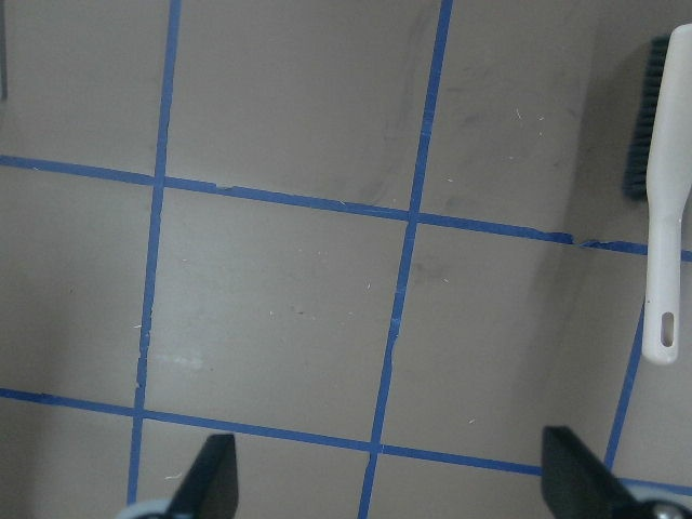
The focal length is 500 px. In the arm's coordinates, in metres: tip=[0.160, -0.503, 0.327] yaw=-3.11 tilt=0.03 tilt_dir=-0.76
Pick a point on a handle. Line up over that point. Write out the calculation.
Handle: at (662, 307)
Spot straight below the gripper: (369, 291)
Offset right in the image ≈ 0.233 m
Offset up in the image ≈ -0.004 m
Image right, in the arm's axes = (cos(yaw), sin(yaw)) = (cos(-3.11), sin(-3.11)) = (-1.000, -0.032)
Image up, in the arm's axes = (-sin(yaw), cos(yaw)) = (0.032, -1.000)
Move = offset right × image right + offset up × image up = 0.233 × (-1.000, -0.032) + (-0.004) × (0.032, -1.000) = (-0.233, -0.003) m
Target = tip + move = (0.160, -0.503) + (-0.233, -0.003) = (-0.073, -0.506) m
Length of the move = √((-0.233)² + (-0.003)²) = 0.233 m
Lined up already (within 0.02 m)? 0.233 ≥ 0.02, so no
